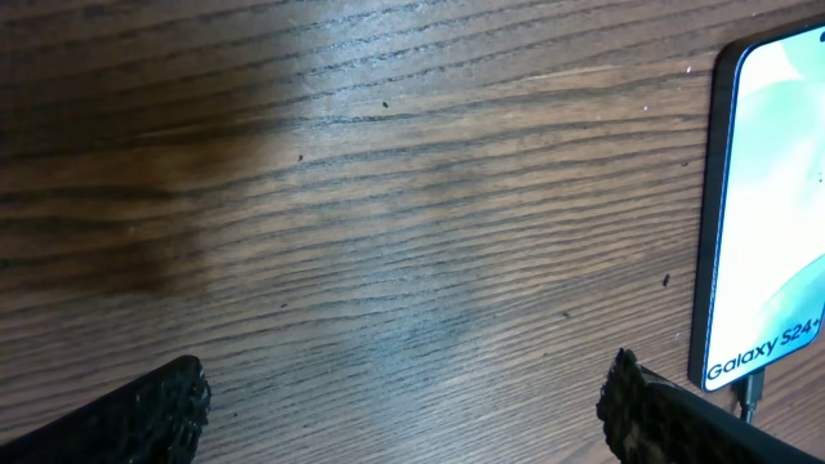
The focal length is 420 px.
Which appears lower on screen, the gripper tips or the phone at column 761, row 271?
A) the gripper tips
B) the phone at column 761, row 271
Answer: A
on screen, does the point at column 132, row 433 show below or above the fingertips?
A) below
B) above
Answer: A
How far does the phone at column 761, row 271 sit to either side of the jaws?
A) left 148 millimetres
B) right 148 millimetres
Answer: B
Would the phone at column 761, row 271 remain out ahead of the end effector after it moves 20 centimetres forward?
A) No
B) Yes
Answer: A
